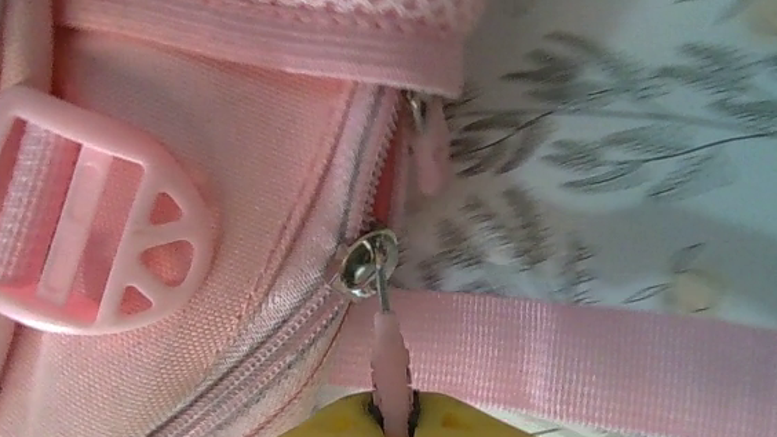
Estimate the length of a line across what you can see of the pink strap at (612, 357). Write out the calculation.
True span ≈ 2.6 cm
Endpoints: (602, 426), (619, 311)
Span in the image = √((619 − 602)² + (426 − 311)²) = 116 px
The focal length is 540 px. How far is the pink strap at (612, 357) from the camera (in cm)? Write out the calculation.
Depth = focal length × true span / span in the image = 540 × 2.6 / 116 = 12.1 cm
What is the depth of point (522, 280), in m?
0.131
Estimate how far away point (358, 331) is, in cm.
13.0
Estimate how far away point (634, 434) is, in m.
0.122
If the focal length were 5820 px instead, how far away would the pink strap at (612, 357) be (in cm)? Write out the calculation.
Depth = focal length × true span / span in the image = 5820 × 2.6 / 116 = 130.4 cm
